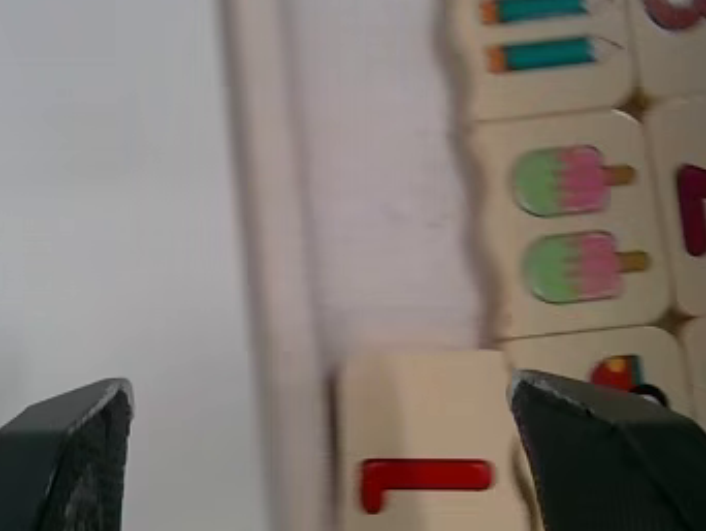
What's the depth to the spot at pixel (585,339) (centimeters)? Around 13.4 centimeters
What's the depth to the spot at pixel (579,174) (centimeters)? Around 13.9 centimeters
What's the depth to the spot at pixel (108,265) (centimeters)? Around 13.5 centimeters
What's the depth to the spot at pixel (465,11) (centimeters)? Around 14.2 centimeters
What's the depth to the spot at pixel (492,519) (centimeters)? Around 12.9 centimeters
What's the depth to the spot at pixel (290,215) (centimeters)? Around 13.7 centimeters
